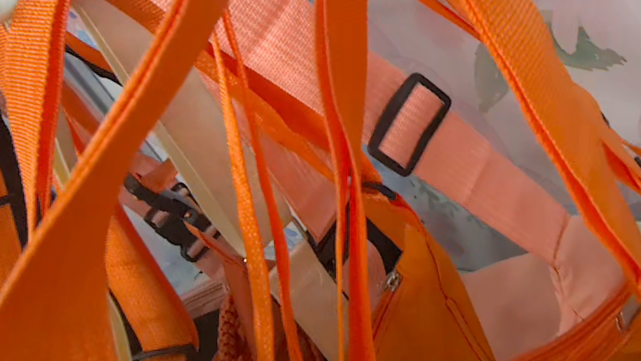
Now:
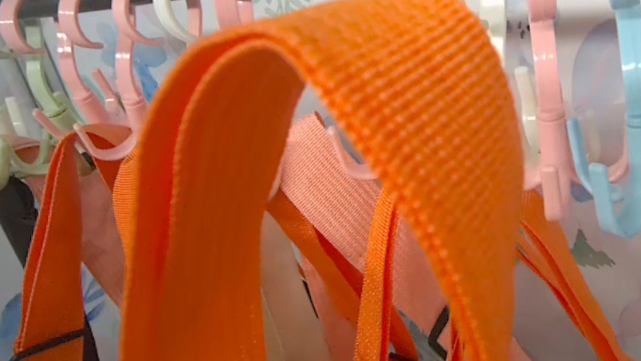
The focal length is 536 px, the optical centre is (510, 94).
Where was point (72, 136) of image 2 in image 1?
out of view
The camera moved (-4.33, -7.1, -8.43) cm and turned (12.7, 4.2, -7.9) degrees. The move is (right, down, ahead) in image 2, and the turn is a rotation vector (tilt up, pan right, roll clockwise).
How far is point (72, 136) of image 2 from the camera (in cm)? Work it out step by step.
In image 1: out of view, so can't triangulate
Depth by eye ≈ 35.6 cm
